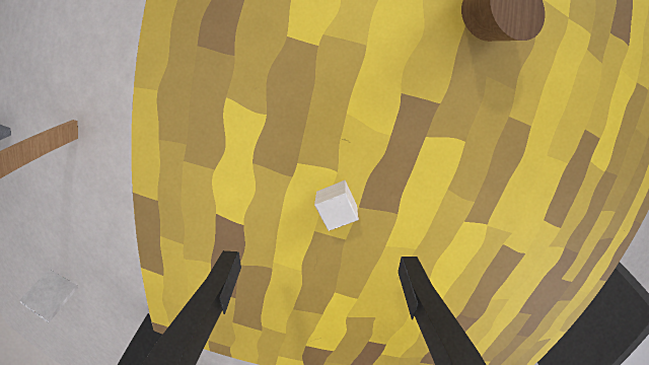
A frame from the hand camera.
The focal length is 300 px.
3D distance between the surface at (506, 281) and the cylinder seen at (503, 18): 0.24 metres.
the cube seen at (336, 205) / the surface at (369, 136) distance: 0.05 metres.
3D distance between the surface at (125, 177) and the surface at (555, 349): 2.28 metres.
depth of the surface at (125, 177): 1.26 metres.
